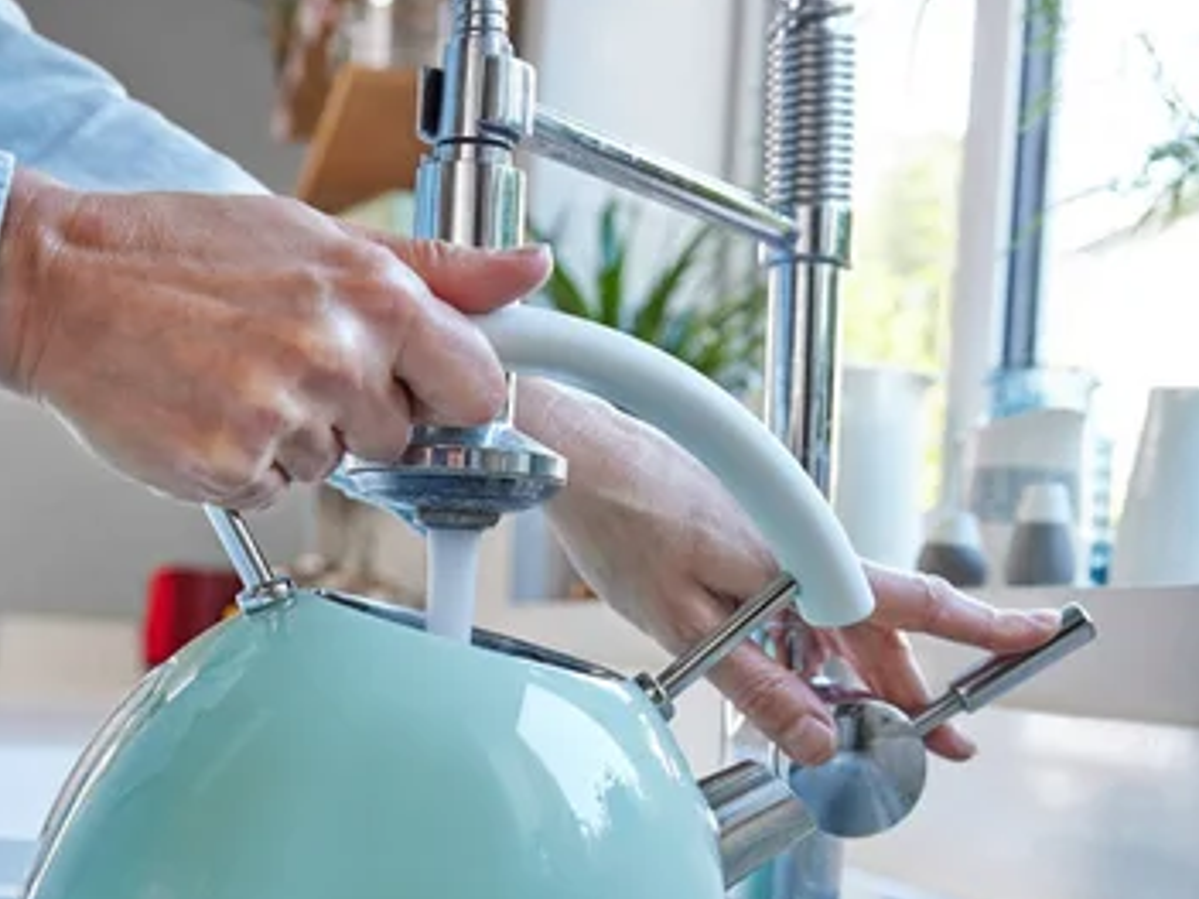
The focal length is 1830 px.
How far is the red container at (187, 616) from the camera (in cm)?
266.6
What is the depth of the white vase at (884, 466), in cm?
123.4
